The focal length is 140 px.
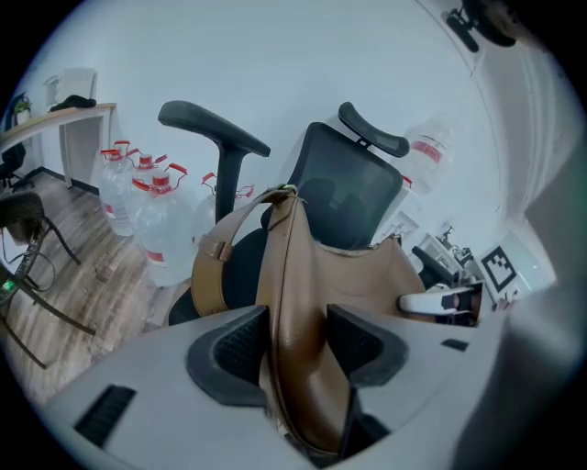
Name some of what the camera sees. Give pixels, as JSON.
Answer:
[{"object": "bag", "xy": [303, 304]}]

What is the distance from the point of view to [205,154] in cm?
51.8

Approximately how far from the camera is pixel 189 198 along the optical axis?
45.4cm

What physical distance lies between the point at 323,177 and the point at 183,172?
0.561m

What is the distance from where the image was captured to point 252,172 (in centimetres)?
64.1

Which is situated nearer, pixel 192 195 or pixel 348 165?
pixel 192 195

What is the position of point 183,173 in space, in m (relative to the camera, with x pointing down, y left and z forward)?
(-0.237, 0.427, 0.417)

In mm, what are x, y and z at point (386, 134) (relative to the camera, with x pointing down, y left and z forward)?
(-485, -439, 506)

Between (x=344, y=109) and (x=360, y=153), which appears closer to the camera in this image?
(x=344, y=109)

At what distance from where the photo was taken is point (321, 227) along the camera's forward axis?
582 millimetres

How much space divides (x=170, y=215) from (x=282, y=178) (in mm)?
526

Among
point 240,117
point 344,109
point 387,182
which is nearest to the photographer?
point 344,109

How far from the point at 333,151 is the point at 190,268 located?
0.890 m

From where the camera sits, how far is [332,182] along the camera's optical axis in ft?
1.815

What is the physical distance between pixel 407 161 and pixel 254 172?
0.815 metres

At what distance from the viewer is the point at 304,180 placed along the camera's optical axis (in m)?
0.547

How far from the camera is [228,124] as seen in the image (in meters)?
0.139

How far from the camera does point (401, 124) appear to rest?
540 mm
